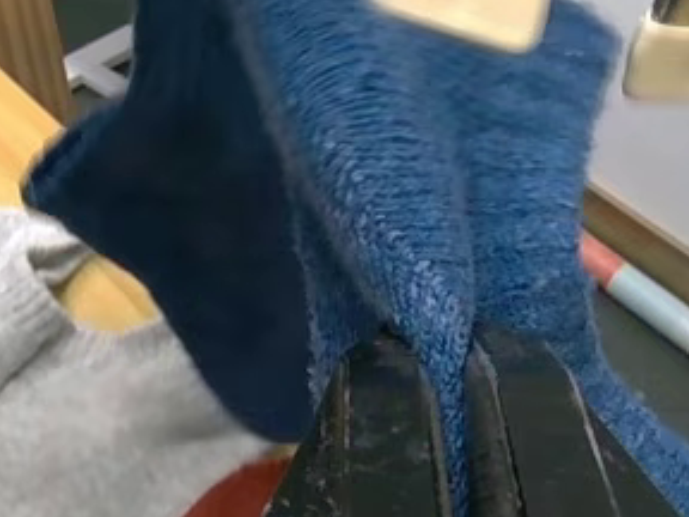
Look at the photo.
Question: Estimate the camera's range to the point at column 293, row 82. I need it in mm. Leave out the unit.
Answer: 115

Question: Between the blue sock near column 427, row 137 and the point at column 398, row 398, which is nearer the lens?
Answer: point at column 398, row 398

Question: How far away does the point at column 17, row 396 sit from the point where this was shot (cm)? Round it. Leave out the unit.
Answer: 32

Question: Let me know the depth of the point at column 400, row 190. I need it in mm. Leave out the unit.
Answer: 101

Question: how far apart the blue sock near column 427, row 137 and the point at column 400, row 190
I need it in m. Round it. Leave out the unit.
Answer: 0.01

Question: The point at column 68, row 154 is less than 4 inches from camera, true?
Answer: No.

